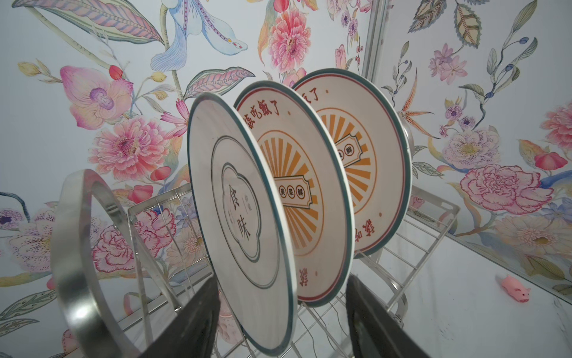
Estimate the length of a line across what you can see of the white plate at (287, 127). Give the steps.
Physical size ≈ 15.4 cm
Edges: (270, 81), (339, 289)
Apparent size = √((339 - 270)² + (289 - 81)²) = 219 px
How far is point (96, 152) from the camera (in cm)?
34.1
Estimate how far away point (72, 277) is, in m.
0.104
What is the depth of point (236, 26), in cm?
40.3
